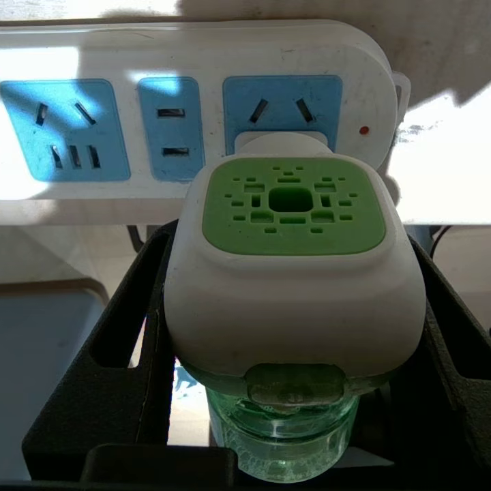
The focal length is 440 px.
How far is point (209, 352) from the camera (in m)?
0.081
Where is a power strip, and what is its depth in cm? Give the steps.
Pixel: (69, 111)
Opposite edges: (115, 25), (118, 198)
Size in the image = sqrt((118 - 115)^2 + (198 - 25)^2) = 173 px
Real size: about 5.1 cm
Distance = focal length * real size / size in the image = 440 * 5.1 / 173 = 13.0 cm
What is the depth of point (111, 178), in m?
0.142
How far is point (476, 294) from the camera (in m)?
1.259
